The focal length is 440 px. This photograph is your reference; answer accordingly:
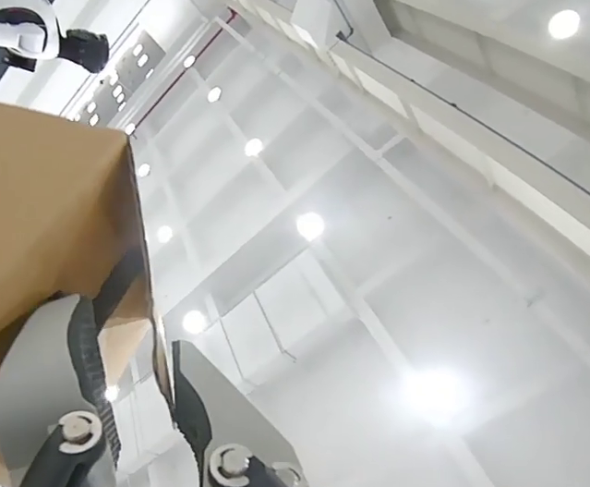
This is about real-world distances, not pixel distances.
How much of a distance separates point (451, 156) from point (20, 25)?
4.04m

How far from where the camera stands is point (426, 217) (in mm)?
4849

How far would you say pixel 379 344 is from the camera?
4.31 metres

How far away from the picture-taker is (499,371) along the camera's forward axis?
3709 millimetres

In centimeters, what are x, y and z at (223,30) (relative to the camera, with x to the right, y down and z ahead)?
(-127.8, -369.1, 854.4)

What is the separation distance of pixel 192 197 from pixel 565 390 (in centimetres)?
524.5

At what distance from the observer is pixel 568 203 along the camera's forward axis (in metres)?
3.68

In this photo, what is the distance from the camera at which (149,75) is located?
837.9 centimetres

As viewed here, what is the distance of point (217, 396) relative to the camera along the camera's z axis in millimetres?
99

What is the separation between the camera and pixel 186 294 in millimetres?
5755

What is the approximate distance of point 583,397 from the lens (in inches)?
131.70

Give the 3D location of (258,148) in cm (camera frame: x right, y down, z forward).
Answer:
(-52.9, -130.4, 661.1)

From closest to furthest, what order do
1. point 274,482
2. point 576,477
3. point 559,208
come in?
point 274,482 → point 576,477 → point 559,208

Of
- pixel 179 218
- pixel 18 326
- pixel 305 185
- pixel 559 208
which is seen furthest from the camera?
pixel 179 218

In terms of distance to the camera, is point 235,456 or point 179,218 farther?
point 179,218

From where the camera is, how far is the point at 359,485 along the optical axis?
11.902 feet

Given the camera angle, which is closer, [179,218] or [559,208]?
[559,208]

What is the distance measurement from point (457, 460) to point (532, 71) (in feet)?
11.32

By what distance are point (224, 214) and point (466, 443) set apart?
4098 millimetres

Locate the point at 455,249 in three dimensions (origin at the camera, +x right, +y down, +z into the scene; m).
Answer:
(1.443, 0.085, 4.525)

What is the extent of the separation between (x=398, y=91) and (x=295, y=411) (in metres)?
3.44

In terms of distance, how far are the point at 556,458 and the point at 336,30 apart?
5.59 metres

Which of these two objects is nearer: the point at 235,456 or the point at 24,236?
the point at 235,456
